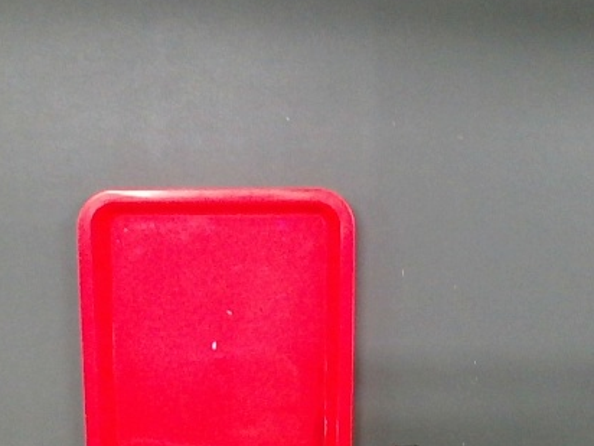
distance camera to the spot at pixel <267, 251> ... 21.8 in.
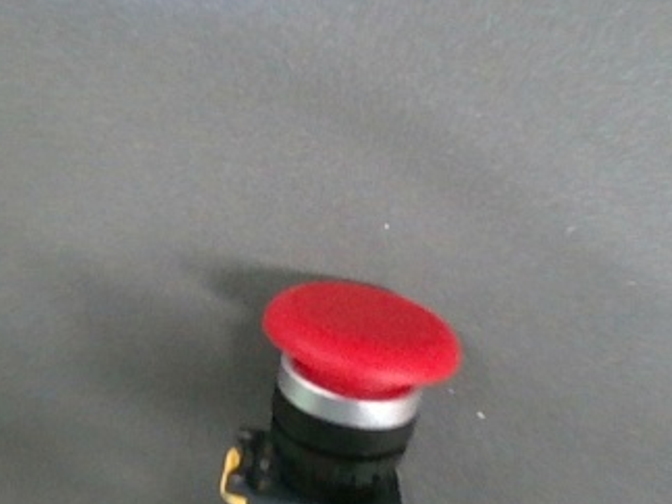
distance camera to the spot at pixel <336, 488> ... 6.4 in.
